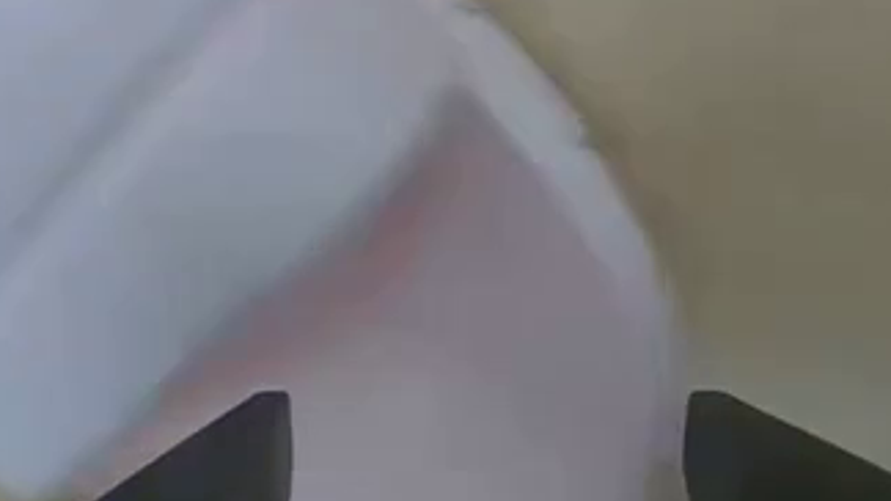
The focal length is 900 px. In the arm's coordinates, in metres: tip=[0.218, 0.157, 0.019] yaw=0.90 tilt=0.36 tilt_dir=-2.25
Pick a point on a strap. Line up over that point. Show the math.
Strap: pixel (67, 125)
Going straight down, the gripper lands at: (553, 330)
Offset right in the image ≈ -0.057 m
Offset up in the image ≈ 0.033 m
Image right, in the arm's axes = (cos(yaw), sin(yaw)) = (cos(0.90), sin(0.90)) = (0.622, 0.783)
Image up, in the arm's axes = (-sin(yaw), cos(yaw)) = (-0.783, 0.622)
Move = offset right · image right + offset up · image up = -0.057 · (0.622, 0.783) + 0.033 · (-0.783, 0.622) = (-0.061, -0.024) m
Goal = tip + move = (0.218, 0.157) + (-0.061, -0.024) = (0.157, 0.133) m
Distance to move = √((-0.061)² + (-0.024)²) = 0.066 m
Already lined up (within 0.02 m)? 0.066 ≥ 0.02, so no
